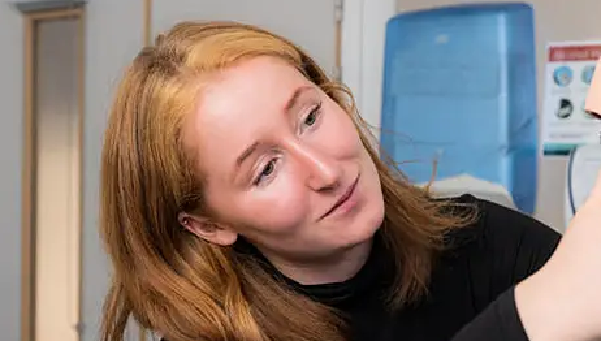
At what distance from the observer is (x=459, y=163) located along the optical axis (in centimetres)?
197

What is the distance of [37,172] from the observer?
9.01 ft

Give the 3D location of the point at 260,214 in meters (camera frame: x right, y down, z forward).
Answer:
(-0.04, 0.05, 1.04)

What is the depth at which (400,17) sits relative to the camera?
208cm

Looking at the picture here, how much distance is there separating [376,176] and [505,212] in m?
0.25

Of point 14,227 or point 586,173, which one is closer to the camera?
point 586,173

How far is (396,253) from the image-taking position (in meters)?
1.19

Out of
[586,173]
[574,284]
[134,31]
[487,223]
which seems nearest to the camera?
[574,284]

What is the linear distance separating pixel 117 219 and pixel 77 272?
1557 millimetres

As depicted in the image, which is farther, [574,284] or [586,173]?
[586,173]

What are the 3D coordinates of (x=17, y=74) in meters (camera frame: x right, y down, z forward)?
(-0.78, -0.26, 2.76)

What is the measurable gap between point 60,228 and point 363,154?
5.78ft

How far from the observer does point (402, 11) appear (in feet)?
6.90

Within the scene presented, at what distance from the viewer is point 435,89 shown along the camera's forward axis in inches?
78.9

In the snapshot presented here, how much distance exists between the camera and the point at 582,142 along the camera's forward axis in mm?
1906

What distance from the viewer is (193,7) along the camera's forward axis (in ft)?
8.02

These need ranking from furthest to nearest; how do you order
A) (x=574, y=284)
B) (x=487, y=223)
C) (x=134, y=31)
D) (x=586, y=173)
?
(x=134, y=31)
(x=586, y=173)
(x=487, y=223)
(x=574, y=284)

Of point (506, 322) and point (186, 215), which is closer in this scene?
point (506, 322)

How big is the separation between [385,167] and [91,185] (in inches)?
59.3

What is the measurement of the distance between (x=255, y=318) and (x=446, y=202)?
33 centimetres

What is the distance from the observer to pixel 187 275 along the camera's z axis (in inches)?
44.4

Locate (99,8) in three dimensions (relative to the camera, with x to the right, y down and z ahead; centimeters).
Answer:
(-53, -42, 261)

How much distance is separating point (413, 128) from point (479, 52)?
0.21 metres
